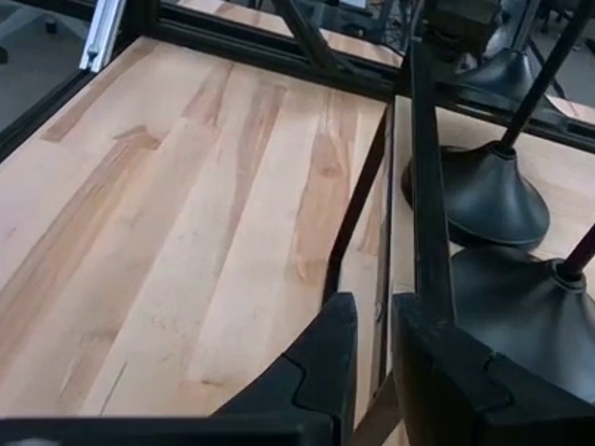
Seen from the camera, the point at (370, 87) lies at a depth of 595 mm.
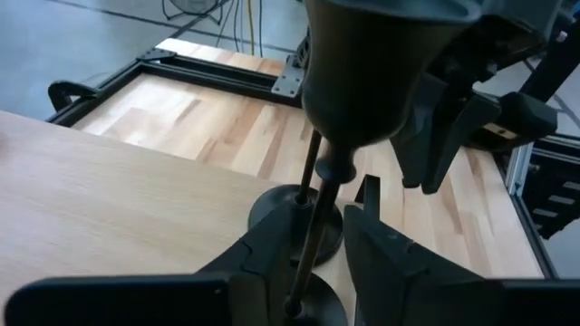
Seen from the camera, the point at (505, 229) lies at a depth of 435 mm.
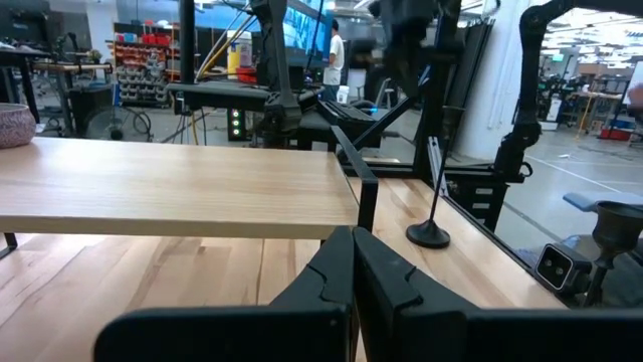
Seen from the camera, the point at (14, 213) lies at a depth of 194 mm.
